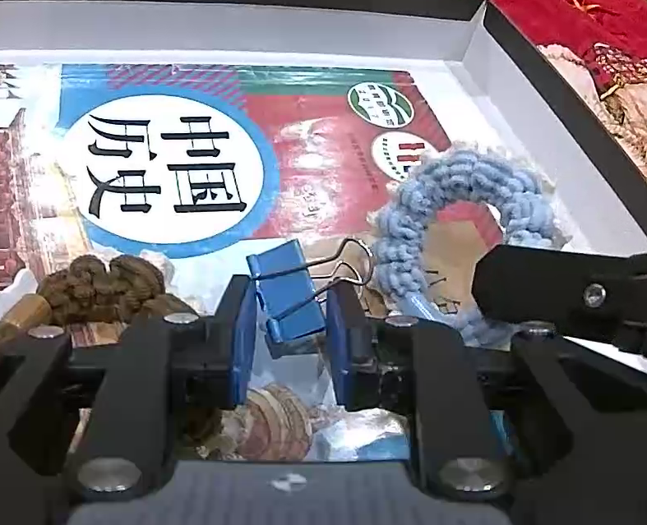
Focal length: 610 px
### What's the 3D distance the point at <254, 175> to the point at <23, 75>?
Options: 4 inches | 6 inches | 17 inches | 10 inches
4 inches

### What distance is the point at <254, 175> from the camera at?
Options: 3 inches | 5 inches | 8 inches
8 inches

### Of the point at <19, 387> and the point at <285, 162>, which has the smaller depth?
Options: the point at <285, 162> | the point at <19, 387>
the point at <19, 387>

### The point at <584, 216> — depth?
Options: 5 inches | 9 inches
9 inches

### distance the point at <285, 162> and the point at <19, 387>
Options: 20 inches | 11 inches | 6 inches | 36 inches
6 inches

